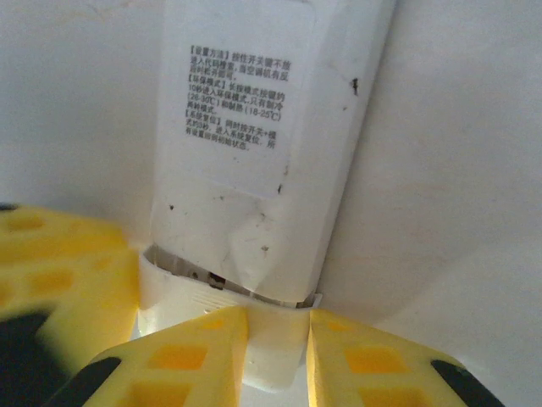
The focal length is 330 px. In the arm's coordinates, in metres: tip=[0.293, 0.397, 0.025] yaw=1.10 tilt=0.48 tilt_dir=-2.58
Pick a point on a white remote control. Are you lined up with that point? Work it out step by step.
White remote control: at (262, 127)
Going straight down, the gripper lands at: (274, 322)
Offset right in the picture ≈ 0.001 m
Offset up in the picture ≈ 0.054 m
Picture right, in the arm's axes = (cos(yaw), sin(yaw)) = (cos(1.10), sin(1.10)) = (0.454, 0.891)
Picture up, in the arm's axes = (-sin(yaw), cos(yaw)) = (-0.891, 0.454)
Move = offset right × picture right + offset up × picture up = 0.001 × (0.454, 0.891) + 0.054 × (-0.891, 0.454) = (-0.048, 0.025) m
Goal = tip + move = (0.293, 0.397) + (-0.048, 0.025) = (0.245, 0.422) m
Length of the move = √((-0.048)² + 0.025²) = 0.054 m
Lined up (within 0.02 m)? 0.054 ≥ 0.02, so no
